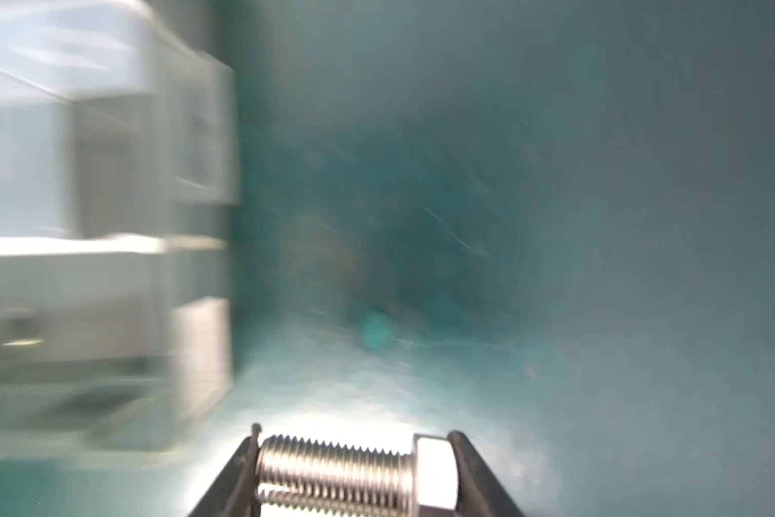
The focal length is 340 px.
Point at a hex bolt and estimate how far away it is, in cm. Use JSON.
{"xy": [324, 477], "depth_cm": 7.5}
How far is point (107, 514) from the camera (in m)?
0.166
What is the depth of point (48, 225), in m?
0.154
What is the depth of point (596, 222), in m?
0.139
